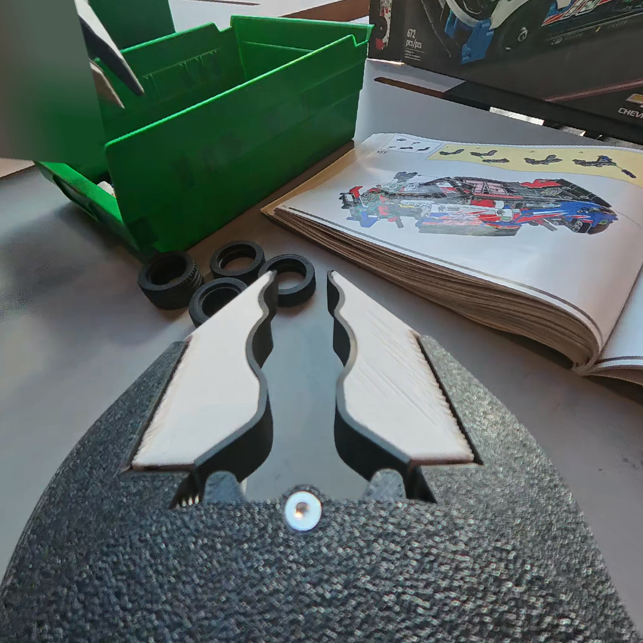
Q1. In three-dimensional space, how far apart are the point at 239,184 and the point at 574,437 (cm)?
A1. Close to 28.7 cm.

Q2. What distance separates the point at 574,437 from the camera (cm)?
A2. It's about 17.0 cm away.

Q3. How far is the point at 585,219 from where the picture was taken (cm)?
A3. Maybe 20.6 cm.

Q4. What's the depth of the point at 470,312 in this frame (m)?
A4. 0.209 m, roughly.

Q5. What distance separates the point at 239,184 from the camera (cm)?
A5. 27.2 cm from the camera.

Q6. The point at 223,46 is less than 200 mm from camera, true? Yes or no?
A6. no

